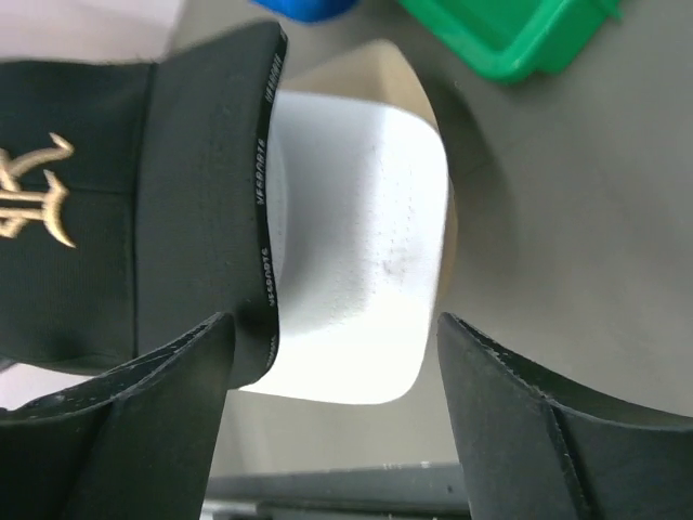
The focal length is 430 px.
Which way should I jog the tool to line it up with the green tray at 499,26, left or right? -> right
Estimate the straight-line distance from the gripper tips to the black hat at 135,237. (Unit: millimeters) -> 99
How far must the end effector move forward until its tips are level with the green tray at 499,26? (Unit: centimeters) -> 19.3
